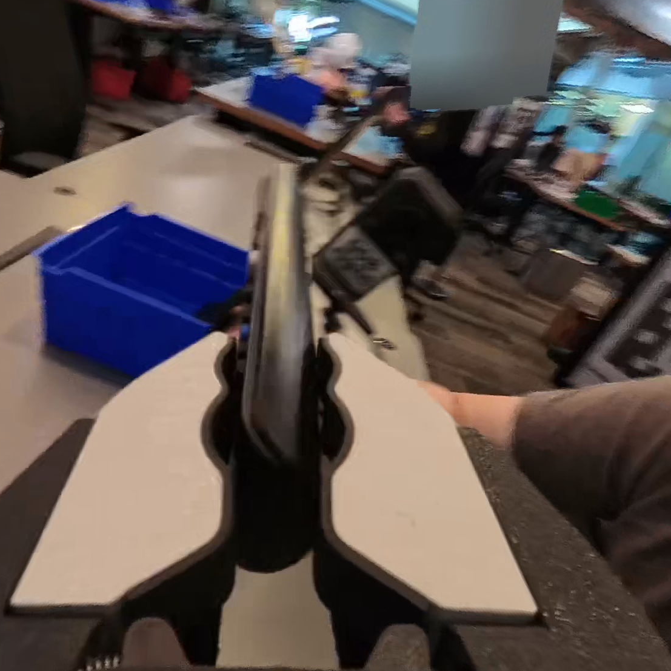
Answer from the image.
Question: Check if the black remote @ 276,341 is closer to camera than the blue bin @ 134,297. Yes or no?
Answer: Yes

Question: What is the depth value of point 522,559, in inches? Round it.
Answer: 3

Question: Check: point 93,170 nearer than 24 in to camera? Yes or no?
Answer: No

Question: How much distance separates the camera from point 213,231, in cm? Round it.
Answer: 98

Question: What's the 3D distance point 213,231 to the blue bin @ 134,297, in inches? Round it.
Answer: 23

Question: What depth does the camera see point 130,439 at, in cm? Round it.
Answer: 8

